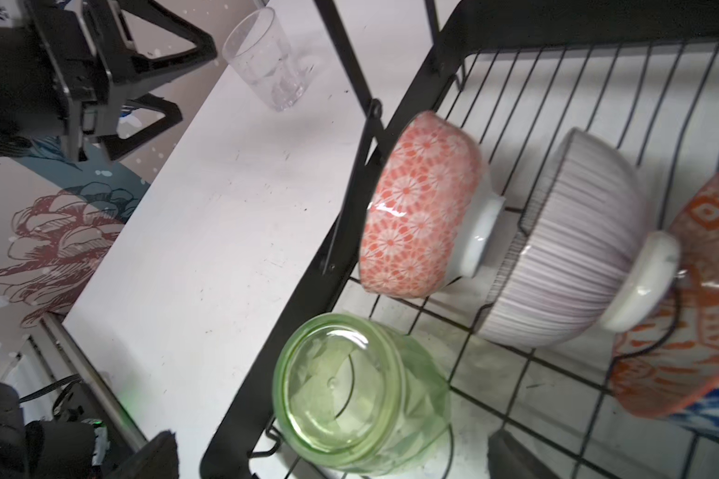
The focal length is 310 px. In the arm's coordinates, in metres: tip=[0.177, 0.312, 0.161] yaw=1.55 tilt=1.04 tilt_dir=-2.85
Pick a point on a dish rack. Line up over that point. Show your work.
Dish rack: at (651, 70)
Where the gripper would land: (377, 446)
Offset right in the picture: about 0.201 m
Offset up in the picture: about 0.232 m
Picture right, in the arm's axes = (cos(yaw), sin(yaw)) = (cos(1.55), sin(1.55)) = (0.021, 1.000)
Picture up, in the arm's axes = (-sin(yaw), cos(yaw)) = (-1.000, 0.021)
Move = offset right * picture right + offset up * picture up = 0.201 * (0.021, 1.000) + 0.232 * (-1.000, 0.021) = (-0.228, 0.206) m
Goal = tip + move = (0.177, 0.312) + (-0.228, 0.206) = (-0.051, 0.518) m
Length of the move = sqrt((-0.228)^2 + 0.206^2) = 0.307 m
Lined up to begin with (within 0.02 m)? 0.307 >= 0.02, so no
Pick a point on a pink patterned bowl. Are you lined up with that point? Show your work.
Pink patterned bowl: at (435, 207)
Where the gripper would land: (377, 446)
Offset right in the picture: about 0.039 m
Offset up in the picture: about 0.100 m
Picture right, in the arm's axes = (cos(yaw), sin(yaw)) = (cos(1.55), sin(1.55)) = (0.021, 1.000)
Picture up, in the arm's axes = (-sin(yaw), cos(yaw)) = (-1.000, 0.021)
Move = offset right * picture right + offset up * picture up = 0.039 * (0.021, 1.000) + 0.100 * (-1.000, 0.021) = (-0.099, 0.041) m
Goal = tip + move = (0.177, 0.312) + (-0.099, 0.041) = (0.078, 0.353) m
Length of the move = sqrt((-0.099)^2 + 0.041^2) = 0.107 m
Lined up (within 0.02 m)? 0.107 >= 0.02, so no
